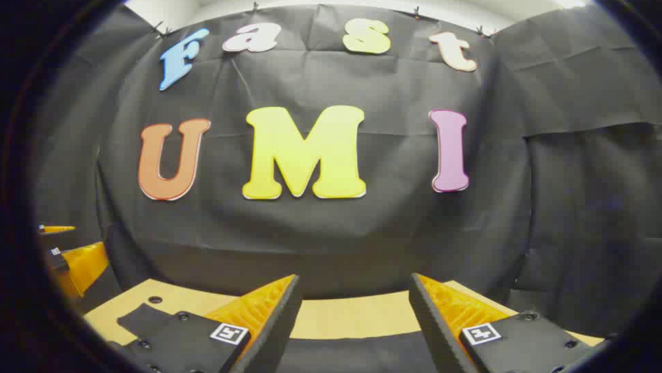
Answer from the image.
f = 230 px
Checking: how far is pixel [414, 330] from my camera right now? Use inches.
15.1
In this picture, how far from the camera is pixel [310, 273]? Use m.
0.622
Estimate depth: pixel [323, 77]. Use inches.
26.2
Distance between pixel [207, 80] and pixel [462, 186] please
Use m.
1.013
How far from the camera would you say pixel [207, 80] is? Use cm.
62.3
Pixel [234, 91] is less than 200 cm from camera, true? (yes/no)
yes
